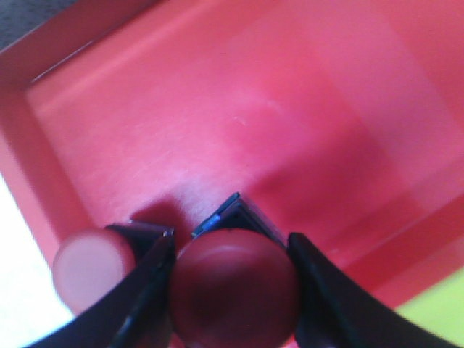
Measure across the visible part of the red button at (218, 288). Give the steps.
Physical span ≈ 3.3 cm
Edges: (170, 288), (298, 288)
Span in pixels = 298 − 170 = 128 px
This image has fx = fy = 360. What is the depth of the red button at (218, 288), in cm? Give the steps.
Distance = focal length × physical span ÷ span in pixels = 360 × 3.3 ÷ 128 = 9.3 cm
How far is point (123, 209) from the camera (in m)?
0.238
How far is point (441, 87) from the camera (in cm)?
22.3
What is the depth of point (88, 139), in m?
0.245
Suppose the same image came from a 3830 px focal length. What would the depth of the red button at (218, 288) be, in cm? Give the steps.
Distance = focal length × physical span ÷ span in pixels = 3830 × 3.3 ÷ 128 = 98.7 cm
